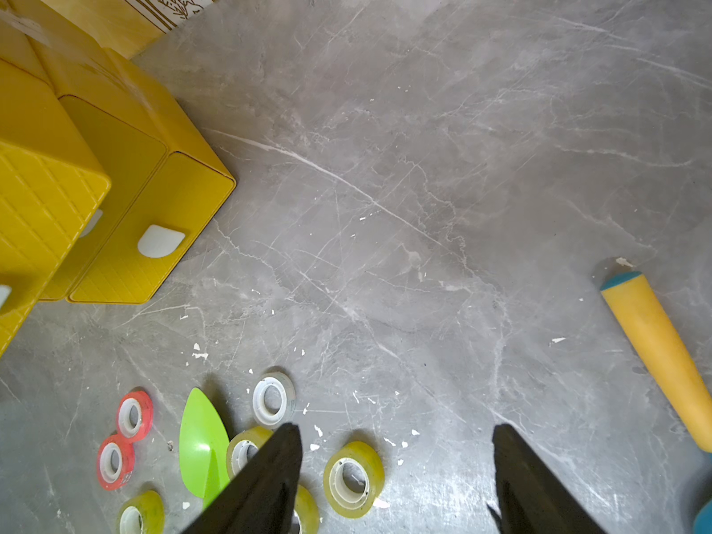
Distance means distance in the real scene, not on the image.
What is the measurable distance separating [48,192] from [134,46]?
479 mm

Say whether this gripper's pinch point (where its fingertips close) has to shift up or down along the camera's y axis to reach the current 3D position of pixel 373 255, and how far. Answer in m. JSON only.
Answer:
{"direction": "up", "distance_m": 0.061}

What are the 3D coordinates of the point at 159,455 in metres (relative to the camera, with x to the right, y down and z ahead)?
(-0.215, 0.195, 0.361)

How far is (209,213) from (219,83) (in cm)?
16.8

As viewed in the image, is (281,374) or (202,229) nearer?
(281,374)

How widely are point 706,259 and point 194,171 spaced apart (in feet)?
1.387

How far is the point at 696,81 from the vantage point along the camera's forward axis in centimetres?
18.5

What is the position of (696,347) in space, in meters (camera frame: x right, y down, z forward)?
(0.218, 0.048, 0.167)

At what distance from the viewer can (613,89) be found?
208mm

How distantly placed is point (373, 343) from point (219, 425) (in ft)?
0.580

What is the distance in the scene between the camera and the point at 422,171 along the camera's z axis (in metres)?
0.268

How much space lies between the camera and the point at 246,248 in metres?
0.348

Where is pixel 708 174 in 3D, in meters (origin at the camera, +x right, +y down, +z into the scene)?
(0.237, -0.058, 0.175)

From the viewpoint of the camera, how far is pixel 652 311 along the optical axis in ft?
0.535

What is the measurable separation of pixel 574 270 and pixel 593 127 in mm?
105

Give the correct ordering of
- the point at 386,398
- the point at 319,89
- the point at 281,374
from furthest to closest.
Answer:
1. the point at 319,89
2. the point at 281,374
3. the point at 386,398

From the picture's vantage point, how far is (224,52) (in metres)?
0.413

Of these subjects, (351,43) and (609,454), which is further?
(351,43)

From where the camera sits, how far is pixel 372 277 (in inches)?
10.85

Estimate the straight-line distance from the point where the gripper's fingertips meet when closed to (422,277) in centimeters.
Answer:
17.3

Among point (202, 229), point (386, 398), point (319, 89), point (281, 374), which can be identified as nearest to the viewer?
point (386, 398)

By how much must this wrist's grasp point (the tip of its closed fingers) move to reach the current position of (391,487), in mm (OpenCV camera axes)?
(19, 117, 149)

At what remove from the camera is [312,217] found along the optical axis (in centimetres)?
31.4

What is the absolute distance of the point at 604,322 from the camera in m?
0.192

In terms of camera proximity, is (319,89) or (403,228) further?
(319,89)

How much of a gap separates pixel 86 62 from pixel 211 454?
36.3cm

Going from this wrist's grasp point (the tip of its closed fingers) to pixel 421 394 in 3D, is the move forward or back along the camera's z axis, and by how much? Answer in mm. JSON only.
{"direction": "forward", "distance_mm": 148}
